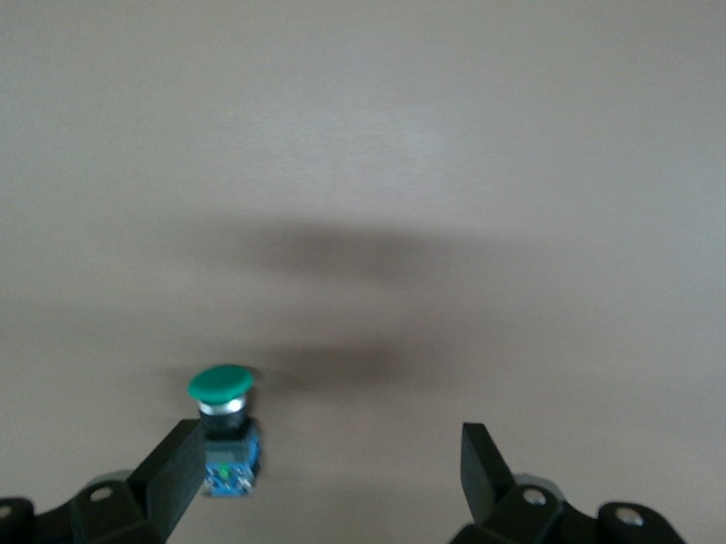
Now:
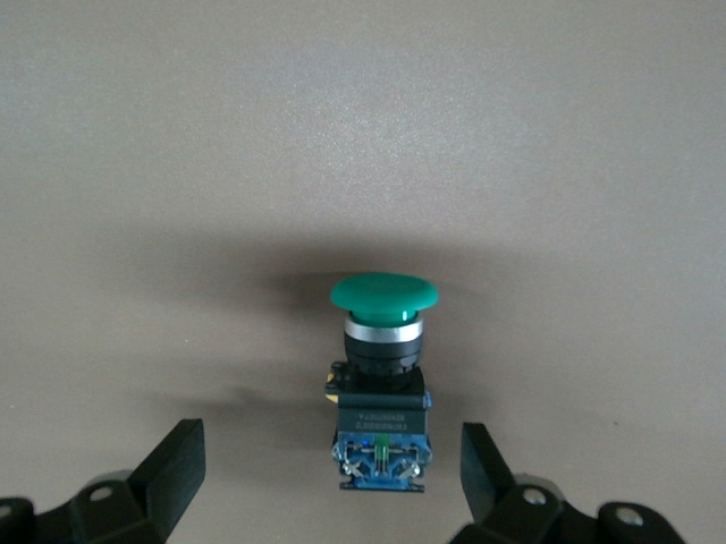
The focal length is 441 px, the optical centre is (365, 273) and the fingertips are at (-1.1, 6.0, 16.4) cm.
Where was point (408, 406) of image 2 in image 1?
[236, 447]
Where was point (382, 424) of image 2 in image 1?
[221, 459]
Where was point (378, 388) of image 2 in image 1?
[223, 436]
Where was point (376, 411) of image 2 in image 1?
[217, 452]
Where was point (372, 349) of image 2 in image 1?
[211, 419]
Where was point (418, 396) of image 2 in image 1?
[240, 440]
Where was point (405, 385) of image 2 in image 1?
[238, 433]
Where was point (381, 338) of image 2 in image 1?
[217, 412]
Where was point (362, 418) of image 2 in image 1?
[210, 456]
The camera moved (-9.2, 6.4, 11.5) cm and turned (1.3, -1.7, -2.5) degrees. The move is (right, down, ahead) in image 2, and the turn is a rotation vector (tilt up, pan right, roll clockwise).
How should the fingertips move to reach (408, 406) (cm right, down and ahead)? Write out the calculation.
In image 1: (236, 447)
Lens distortion: small
With the camera's turn undone = (236, 447) rotated by (-1.3, 1.7, 2.5) degrees = (241, 452)
Shift in x = 241 - 408 = -167 px
Pixels from centre = 241 - 365 = -124 px
Depth = (focal length * move right - pixels from centre * move ahead) / shift = (441 * (-9.2) - (-124) * 11.5) / (-167) = (-4057.2 - (-1426)) / (-167) = -2631.2 / (-167) = 15.8 cm
Right of the camera = (x - centre x) * depth / focal length = (408 - 365) * 15.8 / 441 = 1.5 cm
Down from the camera = (y - centre y) * depth / focal length = (406 - 273) * 15.8 / 441 = 4.8 cm
Offset = (right, down, depth) - fingertips = (1.5, 4.8, 15.8) - (-1.1, 6.0, 16.4) = (2.6, -1.2, -0.6) cm
Between the fingers? maybe
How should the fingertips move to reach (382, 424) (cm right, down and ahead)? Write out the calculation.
In image 1: (221, 459)
Lens distortion: small
With the camera's turn undone = (221, 459) rotated by (-1.3, 1.7, 2.5) degrees = (226, 463)
Shift in x = 226 - 382 = -156 px
Pixels from centre = 226 - 365 = -139 px
Depth = (focal length * move right - pixels from centre * move ahead) / shift = (441 * (-9.2) - (-139) * 11.5) / (-156) = (-4057.2 - (-1598.5)) / (-156) = -2458.7 / (-156) = 15.8 cm
Right of the camera = (x - centre x) * depth / focal length = (382 - 365) * 15.8 / 441 = 0.6 cm
Down from the camera = (y - centre y) * depth / focal length = (424 - 273) * 15.8 / 441 = 5.4 cm
Offset = (right, down, depth) - fingertips = (0.6, 5.4, 15.8) - (-1.1, 6.0, 16.4) = (1.7, -0.6, -0.6) cm
Between the fingers? yes
